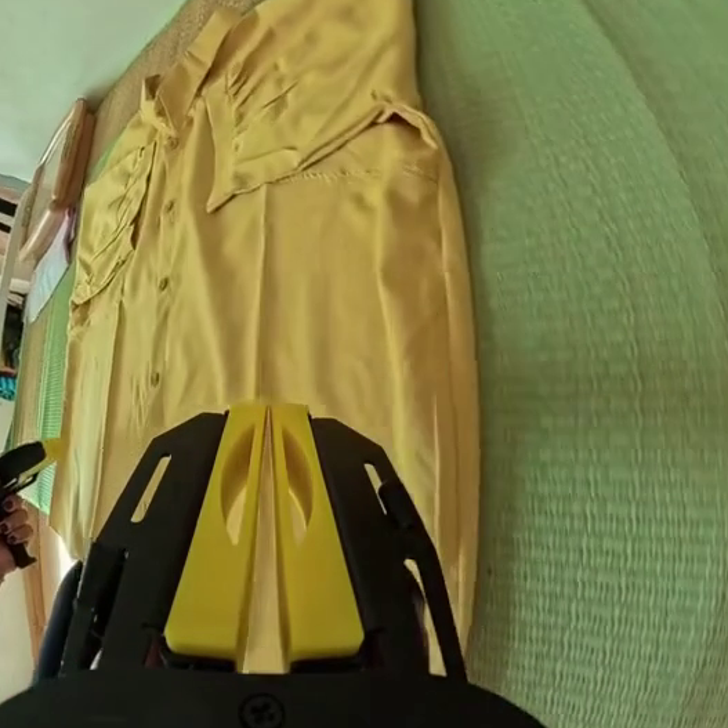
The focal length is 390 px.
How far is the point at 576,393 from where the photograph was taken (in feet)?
0.624

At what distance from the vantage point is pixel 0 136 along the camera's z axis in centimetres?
73.5

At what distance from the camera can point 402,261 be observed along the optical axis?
0.234 metres

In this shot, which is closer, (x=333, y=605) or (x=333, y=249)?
(x=333, y=605)

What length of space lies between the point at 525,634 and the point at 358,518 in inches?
6.53

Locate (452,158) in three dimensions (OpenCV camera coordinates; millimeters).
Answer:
(66, -140, 249)

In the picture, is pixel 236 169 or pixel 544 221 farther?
pixel 236 169

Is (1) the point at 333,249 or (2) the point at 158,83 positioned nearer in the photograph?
(1) the point at 333,249

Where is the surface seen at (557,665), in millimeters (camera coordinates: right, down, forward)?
(112, 147, 154)

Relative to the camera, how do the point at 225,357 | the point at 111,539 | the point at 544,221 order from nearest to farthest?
the point at 111,539 < the point at 544,221 < the point at 225,357

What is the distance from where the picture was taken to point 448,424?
20.8cm

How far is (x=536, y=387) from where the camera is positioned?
202mm

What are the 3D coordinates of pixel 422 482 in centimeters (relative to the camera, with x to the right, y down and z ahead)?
(3.4, 6.4, 21.0)

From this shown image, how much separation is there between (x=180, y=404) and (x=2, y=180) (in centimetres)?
142.3

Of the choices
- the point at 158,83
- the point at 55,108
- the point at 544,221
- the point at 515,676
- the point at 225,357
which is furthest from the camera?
the point at 55,108

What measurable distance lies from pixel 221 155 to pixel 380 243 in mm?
271

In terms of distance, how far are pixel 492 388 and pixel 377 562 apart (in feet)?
0.528

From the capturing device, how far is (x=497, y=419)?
209mm

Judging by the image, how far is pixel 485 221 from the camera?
23.3cm

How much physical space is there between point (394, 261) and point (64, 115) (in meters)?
1.213

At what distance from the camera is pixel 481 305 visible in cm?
22.6

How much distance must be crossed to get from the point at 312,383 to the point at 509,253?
0.504 ft

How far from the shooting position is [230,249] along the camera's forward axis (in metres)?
0.351
